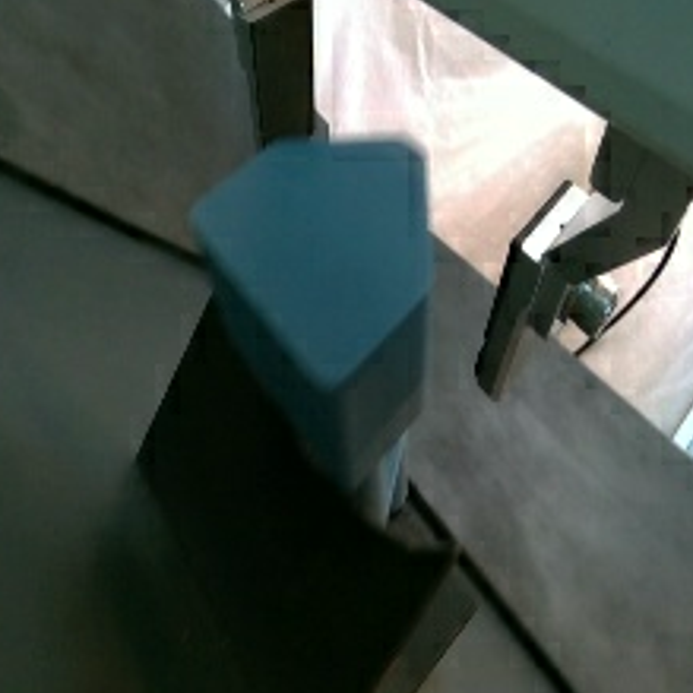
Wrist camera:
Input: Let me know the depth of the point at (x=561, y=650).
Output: 32.5 cm.
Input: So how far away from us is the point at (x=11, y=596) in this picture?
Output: It's 13.3 cm away.
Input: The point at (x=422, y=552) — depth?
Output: Close to 14.1 cm.
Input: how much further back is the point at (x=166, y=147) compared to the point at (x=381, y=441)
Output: 28.5 cm farther.
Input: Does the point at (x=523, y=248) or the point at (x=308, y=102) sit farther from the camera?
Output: My answer is the point at (x=308, y=102).
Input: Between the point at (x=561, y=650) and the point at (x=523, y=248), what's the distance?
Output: Best guess: 29.3 cm.
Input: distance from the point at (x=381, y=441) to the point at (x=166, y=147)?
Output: Around 36.1 cm, point to point.
